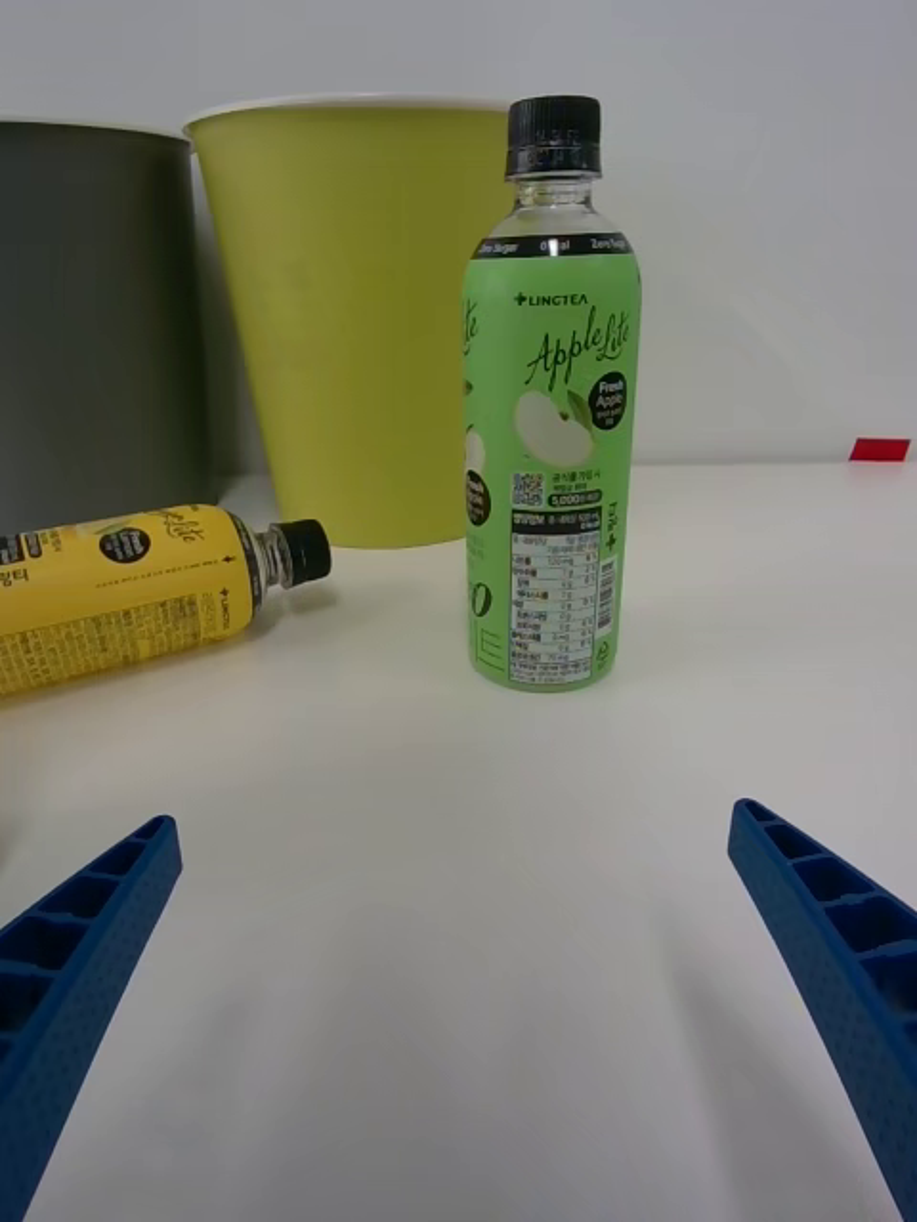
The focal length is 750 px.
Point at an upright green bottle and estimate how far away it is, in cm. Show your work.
Pixel: (551, 413)
Endpoints: (552, 98), (552, 688)
Span in the image = 688 − 98 = 590 px
True span ≈ 20.3 cm
Depth = focal length × true span ÷ span in the image = 750 × 20.3 ÷ 590 = 25.8 cm
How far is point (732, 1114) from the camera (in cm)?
15.7
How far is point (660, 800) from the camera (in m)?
0.247
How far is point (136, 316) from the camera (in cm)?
43.4
